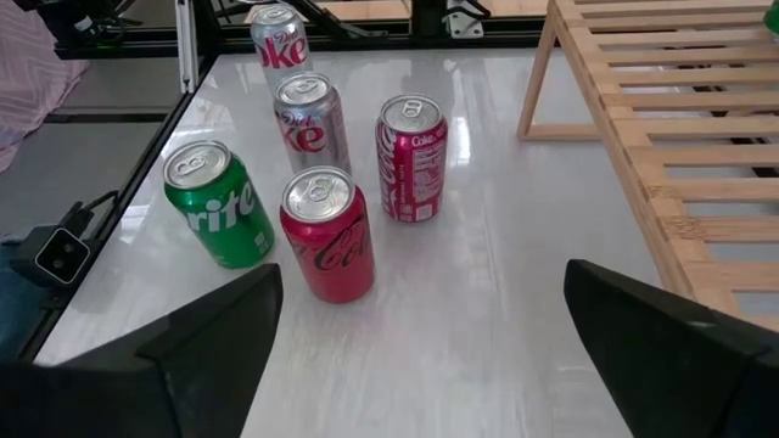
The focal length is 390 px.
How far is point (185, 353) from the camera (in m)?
0.065
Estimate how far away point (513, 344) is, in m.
0.337
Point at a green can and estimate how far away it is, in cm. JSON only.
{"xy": [209, 189], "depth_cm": 30.8}
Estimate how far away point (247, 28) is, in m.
0.694
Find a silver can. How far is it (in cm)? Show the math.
Pixel: (307, 101)
Edge pixels: (282, 129), (342, 120)
Span in the image = √((342 − 282)² + (129 − 120)²) = 61 px
True span ≈ 5.9 cm
Distance from the camera = focal length × true span / span in the image = 390 × 5.9 / 61 = 37.7 cm
